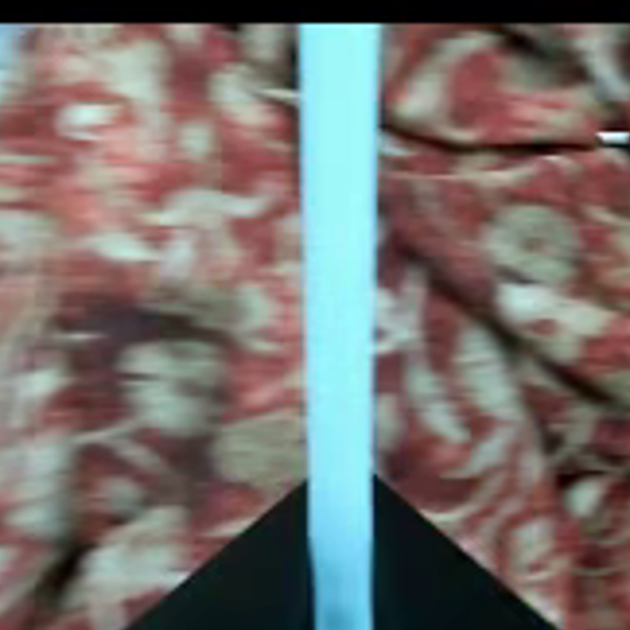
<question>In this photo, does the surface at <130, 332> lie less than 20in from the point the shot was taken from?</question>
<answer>yes</answer>
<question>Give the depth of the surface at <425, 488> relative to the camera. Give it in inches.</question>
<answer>15.8in</answer>
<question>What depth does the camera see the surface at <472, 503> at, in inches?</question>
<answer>15.7in</answer>
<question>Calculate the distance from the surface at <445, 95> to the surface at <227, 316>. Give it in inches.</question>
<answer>5.5in</answer>
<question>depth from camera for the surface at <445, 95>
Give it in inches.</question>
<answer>16.5in</answer>
